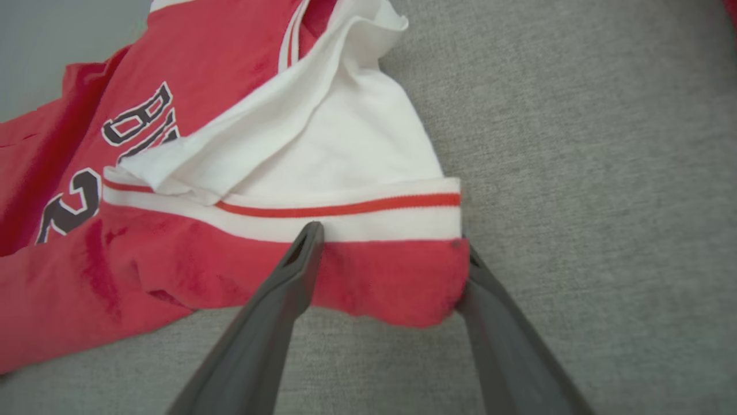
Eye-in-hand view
Are the camera and the surface at <258, 156> more than 5.1 cm apart? yes
Which has more distance from the camera: the surface at <223, 106> or the white sleeve at pixel <345, 138>? the surface at <223, 106>
Estimate the distance from the camera to the surface at <592, 244>. 9.2 cm
